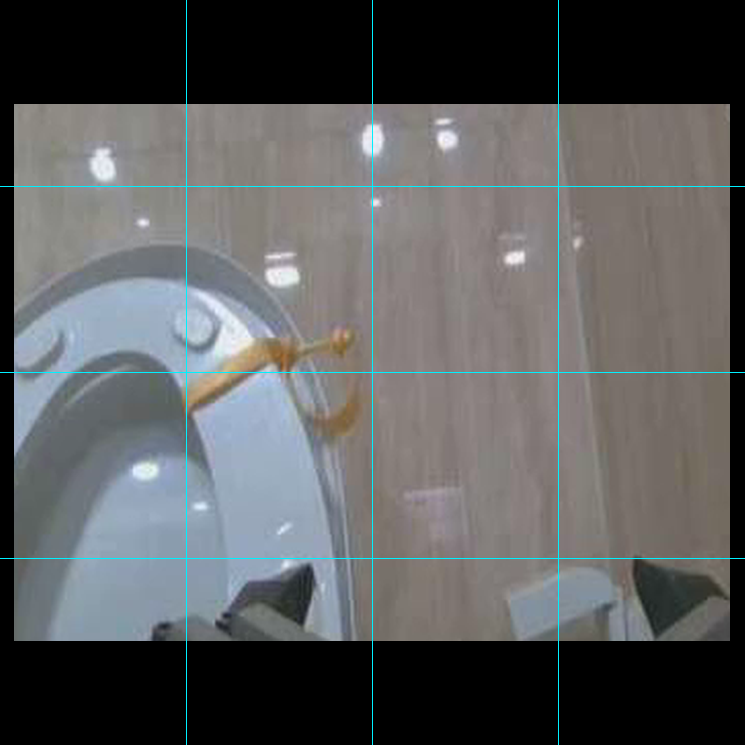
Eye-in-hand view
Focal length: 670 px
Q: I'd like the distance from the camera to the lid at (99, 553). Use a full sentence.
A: In this image, the depth of the lid at (99, 553) is roughly 57.0 centimeters.
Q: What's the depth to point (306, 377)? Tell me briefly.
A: Looking through the camera, point (306, 377) is about 55.0 centimeters away.
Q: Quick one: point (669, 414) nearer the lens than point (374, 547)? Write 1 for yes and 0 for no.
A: 1
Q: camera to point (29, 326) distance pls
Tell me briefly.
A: In camera coordinates, point (29, 326) has a depth of 60.0 centimeters.
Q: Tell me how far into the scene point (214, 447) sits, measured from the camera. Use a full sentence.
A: From the viewpoint of this photo, point (214, 447) is 52.0 centimeters away.
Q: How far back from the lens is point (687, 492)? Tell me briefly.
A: The image puts point (687, 492) at a depth of 55.4 centimeters.
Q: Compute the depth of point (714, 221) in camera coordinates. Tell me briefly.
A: Point (714, 221) lies at roughly 48.4 centimeters from the camera.
